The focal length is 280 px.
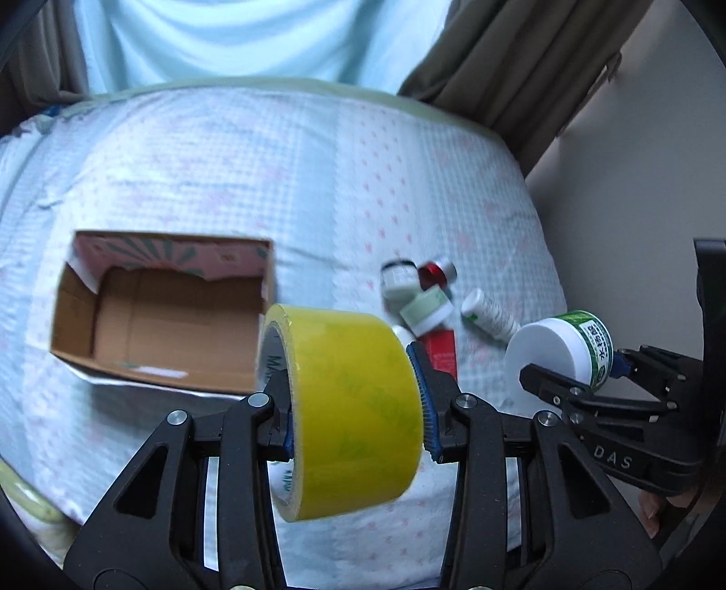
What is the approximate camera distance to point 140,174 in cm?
36.5

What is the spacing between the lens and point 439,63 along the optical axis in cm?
53.9

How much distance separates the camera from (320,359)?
0.076m

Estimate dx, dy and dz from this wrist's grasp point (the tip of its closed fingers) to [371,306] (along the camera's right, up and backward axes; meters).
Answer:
(0.010, -0.003, -0.260)

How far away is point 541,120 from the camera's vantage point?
2.012ft

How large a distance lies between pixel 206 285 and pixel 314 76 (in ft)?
2.543

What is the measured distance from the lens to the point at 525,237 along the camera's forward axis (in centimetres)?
53.2

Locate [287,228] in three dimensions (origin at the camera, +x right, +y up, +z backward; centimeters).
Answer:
(-11.4, 7.5, -40.1)

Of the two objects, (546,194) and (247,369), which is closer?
(247,369)

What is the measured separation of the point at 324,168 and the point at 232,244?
24.5 cm

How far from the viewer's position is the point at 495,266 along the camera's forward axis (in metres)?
0.473

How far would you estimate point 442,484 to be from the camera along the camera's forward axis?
30.5cm

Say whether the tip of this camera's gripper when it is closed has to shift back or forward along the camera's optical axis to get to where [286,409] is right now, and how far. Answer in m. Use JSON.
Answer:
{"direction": "back", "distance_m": 0.053}

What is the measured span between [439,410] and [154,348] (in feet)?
1.217

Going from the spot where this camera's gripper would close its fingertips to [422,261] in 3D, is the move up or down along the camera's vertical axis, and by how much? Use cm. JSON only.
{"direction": "up", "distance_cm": 6.3}

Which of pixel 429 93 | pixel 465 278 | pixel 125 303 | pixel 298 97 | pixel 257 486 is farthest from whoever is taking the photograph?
pixel 429 93

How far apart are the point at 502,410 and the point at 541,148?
2.509 ft

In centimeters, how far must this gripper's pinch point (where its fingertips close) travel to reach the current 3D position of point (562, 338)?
11.8

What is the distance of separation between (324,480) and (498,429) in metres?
0.051

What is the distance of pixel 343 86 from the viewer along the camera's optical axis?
571mm

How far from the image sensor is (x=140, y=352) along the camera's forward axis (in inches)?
10.91

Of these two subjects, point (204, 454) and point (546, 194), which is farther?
point (546, 194)

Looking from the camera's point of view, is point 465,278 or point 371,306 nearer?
point 371,306

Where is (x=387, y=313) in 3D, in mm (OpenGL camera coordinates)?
(33, -49, -393)

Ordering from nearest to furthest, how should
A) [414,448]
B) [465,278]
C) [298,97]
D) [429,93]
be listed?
[414,448] < [465,278] < [298,97] < [429,93]

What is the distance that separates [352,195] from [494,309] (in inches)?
11.41

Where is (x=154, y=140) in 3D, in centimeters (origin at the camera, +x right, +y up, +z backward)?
(-42.9, 28.3, -39.6)
